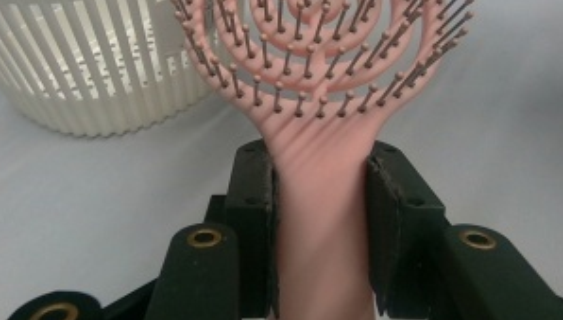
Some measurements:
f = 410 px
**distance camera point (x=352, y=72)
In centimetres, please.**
8.4

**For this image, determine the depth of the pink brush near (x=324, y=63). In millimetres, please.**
83

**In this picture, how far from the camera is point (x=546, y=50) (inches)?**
11.5

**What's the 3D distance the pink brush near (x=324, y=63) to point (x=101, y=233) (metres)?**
0.150

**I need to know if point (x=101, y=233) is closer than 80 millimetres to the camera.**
no

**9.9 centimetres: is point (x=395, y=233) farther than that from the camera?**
no

